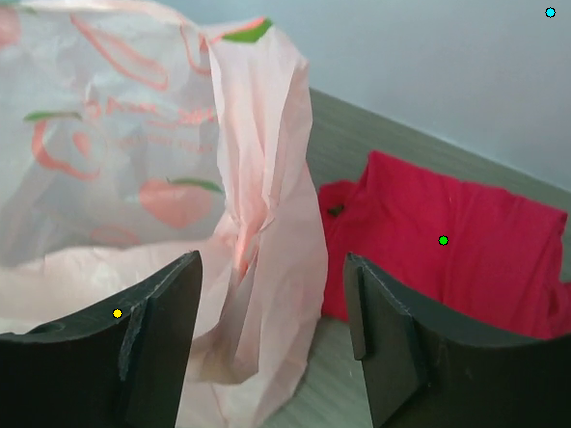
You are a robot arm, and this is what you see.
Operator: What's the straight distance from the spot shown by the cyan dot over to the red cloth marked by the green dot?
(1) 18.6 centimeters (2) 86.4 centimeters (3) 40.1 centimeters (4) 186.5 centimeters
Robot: 1
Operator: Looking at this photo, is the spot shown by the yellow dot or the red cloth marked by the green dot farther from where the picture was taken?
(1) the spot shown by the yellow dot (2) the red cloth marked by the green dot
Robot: 2
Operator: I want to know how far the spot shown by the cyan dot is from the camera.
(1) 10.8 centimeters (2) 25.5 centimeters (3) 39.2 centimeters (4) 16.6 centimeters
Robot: 2
